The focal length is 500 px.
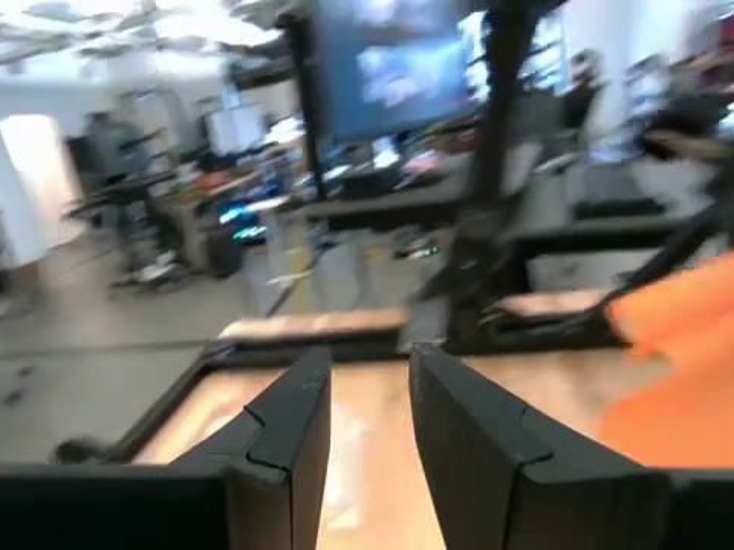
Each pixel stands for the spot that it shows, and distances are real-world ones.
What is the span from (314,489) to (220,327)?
129.68 inches

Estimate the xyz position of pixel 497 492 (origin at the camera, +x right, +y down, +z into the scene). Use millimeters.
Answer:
(17, 29, 66)

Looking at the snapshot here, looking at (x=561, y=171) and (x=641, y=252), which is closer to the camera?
(x=641, y=252)

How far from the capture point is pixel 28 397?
8.684ft

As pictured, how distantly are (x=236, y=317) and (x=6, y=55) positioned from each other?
10.930ft

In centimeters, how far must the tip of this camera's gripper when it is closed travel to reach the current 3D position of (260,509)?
7.3

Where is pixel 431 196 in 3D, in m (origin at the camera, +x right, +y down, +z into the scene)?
(0.125, -0.153, 0.981)

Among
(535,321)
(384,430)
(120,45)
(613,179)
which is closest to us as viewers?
(384,430)

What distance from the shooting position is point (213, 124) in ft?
15.760

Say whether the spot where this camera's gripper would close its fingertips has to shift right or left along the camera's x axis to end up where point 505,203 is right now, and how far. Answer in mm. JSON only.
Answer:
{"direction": "right", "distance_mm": 149}

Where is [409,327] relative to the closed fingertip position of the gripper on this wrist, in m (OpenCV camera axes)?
(0.054, 0.052, 0.572)

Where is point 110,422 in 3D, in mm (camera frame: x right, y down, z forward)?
(-1230, 709, 2278)

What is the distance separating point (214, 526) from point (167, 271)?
4618 mm

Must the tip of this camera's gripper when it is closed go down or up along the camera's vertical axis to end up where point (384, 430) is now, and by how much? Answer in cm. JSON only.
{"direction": "down", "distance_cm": 14.0}

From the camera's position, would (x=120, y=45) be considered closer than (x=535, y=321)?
No

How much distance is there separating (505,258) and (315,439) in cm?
53.5

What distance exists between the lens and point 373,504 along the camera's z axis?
0.415m

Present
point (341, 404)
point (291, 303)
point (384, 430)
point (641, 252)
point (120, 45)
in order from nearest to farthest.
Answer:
point (384, 430) → point (341, 404) → point (641, 252) → point (291, 303) → point (120, 45)

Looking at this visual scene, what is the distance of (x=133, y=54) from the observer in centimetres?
471.8

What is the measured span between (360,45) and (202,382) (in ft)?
2.308

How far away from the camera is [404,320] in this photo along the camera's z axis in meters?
0.724

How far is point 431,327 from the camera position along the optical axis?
0.670 metres

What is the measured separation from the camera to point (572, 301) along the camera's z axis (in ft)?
2.297

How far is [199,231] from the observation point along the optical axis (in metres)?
4.159

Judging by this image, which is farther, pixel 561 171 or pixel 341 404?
pixel 561 171

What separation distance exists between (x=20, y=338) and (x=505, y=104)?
4.239 meters

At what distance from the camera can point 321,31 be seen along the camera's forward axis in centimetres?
88.1
